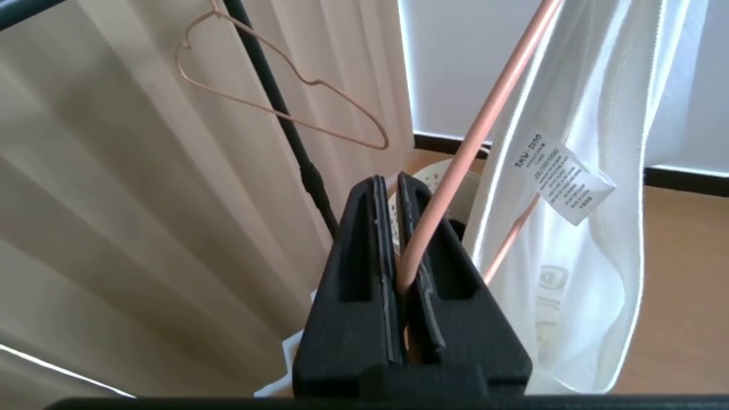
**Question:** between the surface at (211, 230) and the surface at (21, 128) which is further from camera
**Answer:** surface at (211, 230)

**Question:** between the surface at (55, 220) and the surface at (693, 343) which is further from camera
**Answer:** surface at (693, 343)

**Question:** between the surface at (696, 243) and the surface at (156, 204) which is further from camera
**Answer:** surface at (696, 243)

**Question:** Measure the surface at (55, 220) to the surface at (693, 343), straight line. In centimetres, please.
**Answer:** 144.7

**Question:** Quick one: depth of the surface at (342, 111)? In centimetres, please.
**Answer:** 114.0

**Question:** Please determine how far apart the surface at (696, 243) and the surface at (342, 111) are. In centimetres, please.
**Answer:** 118.5

